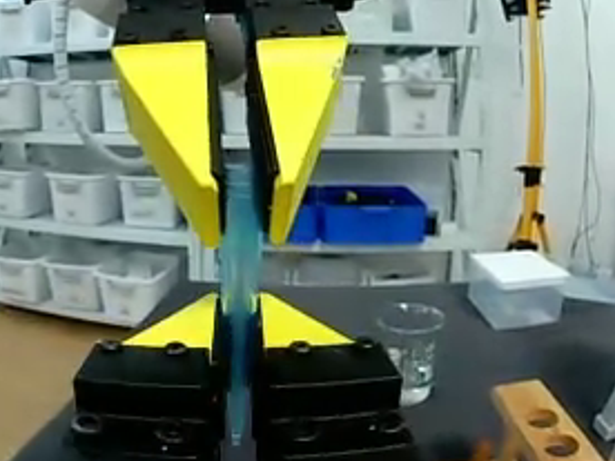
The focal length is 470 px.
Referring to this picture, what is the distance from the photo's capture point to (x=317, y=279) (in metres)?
2.20

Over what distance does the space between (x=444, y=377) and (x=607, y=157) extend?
2.49m

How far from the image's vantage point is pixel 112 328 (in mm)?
2122

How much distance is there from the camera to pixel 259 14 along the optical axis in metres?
0.10

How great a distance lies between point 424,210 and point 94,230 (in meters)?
1.39

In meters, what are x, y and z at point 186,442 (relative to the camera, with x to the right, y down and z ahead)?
(-0.019, 0.038, 0.075)

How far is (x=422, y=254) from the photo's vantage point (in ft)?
7.46

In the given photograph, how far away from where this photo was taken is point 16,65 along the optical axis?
2177mm

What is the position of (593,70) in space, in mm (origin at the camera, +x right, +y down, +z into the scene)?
(1671, -796, 2217)

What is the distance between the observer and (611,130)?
2276 millimetres

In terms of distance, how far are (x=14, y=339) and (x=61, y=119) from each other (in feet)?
3.51

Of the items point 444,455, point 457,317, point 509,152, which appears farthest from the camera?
point 509,152

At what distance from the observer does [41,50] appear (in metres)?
1.79

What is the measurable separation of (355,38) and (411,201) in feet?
2.43

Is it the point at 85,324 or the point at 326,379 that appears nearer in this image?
the point at 326,379

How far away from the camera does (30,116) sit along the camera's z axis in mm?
1842

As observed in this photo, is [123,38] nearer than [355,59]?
Yes

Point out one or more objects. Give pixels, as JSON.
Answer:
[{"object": "thin bluish tube", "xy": [237, 254]}]
